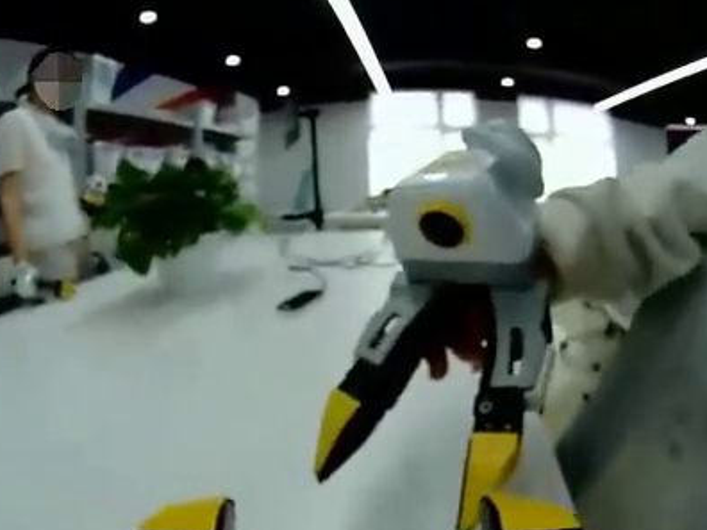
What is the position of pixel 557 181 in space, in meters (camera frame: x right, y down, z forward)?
(2.931, -1.319, 4.924)

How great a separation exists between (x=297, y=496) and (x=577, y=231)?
264 mm

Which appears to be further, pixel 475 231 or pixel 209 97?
pixel 209 97

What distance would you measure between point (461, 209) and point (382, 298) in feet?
1.702

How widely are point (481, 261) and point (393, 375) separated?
0.075 meters

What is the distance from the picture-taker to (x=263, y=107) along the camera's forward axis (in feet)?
17.365

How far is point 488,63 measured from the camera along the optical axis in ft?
13.845

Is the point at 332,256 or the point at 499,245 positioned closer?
the point at 499,245

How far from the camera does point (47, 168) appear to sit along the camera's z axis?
91.3cm

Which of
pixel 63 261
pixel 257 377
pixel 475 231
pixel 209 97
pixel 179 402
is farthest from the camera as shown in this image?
pixel 209 97

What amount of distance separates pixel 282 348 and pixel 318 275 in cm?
43.3

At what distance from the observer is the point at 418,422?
0.298m

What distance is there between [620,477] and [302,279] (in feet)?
2.454

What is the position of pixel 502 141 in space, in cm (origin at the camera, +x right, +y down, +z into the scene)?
(7.3, -6.4, 17.4)

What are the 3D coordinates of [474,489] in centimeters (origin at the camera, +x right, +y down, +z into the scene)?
(5.0, 9.1, 13.2)

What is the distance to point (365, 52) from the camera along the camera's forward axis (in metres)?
3.635

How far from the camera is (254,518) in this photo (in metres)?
0.191

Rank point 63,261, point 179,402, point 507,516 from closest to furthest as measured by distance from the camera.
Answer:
1. point 507,516
2. point 179,402
3. point 63,261

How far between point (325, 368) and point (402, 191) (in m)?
0.273

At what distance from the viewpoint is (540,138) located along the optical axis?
489.5cm

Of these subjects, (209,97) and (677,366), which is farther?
(209,97)

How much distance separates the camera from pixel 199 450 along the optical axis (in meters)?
0.257

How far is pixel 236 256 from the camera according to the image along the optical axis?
4.217 feet
